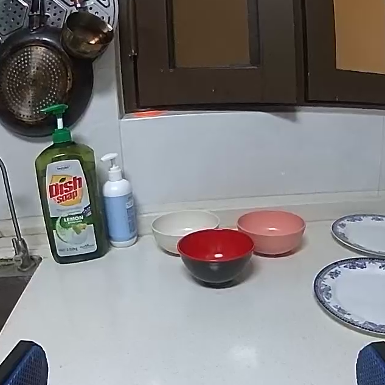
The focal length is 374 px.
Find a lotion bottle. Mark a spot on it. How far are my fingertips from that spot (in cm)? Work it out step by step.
Where the fingertips would meet: pixel (201, 334), depth: about 13.1 cm
Lotion bottle: pixel (119, 202), depth: about 69.5 cm
Forward = object depth - fingertip depth = 69.5 - 13.1 = 56.4 cm
Right of the fingertips: about -15.6 cm
Down from the fingertips: about -10.1 cm
Distance = sqrt(forward^2 + right^2 + down^2) = sqrt(56.4^2 + (-15.6)^2 + (-10.1)^2) = 59.4 cm
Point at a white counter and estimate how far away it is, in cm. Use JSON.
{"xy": [175, 359], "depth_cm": 42.8}
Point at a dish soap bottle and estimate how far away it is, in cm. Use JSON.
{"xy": [71, 194], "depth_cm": 62.9}
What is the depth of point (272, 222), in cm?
73.0
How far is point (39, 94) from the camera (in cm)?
61.7
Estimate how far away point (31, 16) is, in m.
0.575
